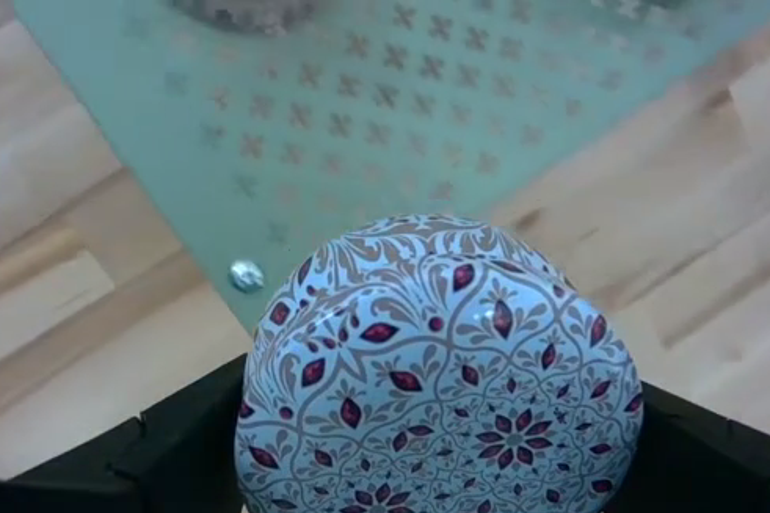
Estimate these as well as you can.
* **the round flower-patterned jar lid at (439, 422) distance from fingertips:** 39 mm
